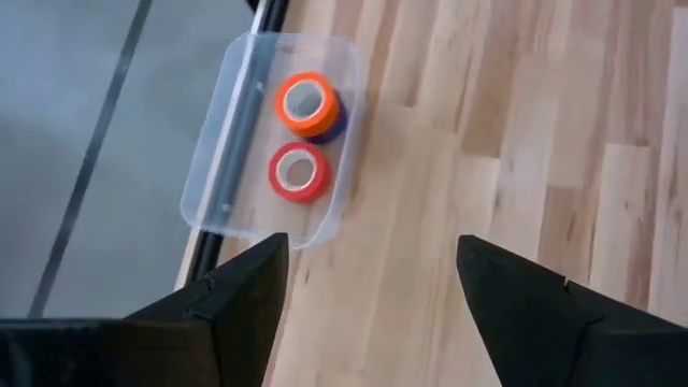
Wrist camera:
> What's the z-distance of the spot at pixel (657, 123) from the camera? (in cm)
32.0
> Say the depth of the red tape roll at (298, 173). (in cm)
37.9
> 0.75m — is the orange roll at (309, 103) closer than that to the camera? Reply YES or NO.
YES.
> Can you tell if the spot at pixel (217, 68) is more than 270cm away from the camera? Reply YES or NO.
NO.
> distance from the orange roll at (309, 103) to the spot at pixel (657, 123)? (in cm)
33.0
